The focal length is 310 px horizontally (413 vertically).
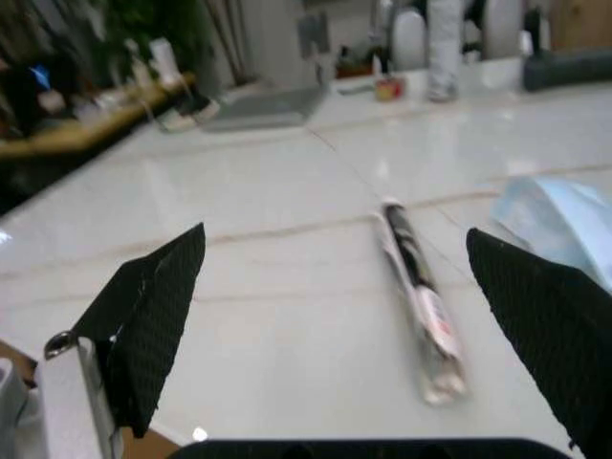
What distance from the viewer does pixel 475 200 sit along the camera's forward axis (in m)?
0.371

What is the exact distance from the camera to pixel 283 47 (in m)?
2.725

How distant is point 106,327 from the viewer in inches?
2.81

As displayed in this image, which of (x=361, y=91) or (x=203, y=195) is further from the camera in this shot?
(x=361, y=91)

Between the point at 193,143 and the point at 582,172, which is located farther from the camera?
the point at 193,143

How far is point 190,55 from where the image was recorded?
2883mm

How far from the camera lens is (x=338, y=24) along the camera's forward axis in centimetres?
241.4

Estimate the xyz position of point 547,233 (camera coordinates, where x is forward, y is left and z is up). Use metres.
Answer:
(0.300, -0.238, -0.003)

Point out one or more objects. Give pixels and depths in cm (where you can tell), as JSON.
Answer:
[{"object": "slim black-and-white wrapper", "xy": [421, 295], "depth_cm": 25.2}, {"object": "light-blue mask", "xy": [560, 225]}]

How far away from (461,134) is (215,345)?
44.1 centimetres

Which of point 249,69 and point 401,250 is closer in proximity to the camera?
point 401,250

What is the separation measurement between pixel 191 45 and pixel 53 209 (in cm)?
256.4

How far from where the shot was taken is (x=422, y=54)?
2.684 feet

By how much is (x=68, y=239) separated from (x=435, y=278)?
609mm

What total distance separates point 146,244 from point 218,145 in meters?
0.308

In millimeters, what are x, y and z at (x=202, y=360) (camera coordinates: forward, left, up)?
(296, 97, -93)

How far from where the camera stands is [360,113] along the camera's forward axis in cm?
66.3

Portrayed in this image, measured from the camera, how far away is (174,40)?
2.676m
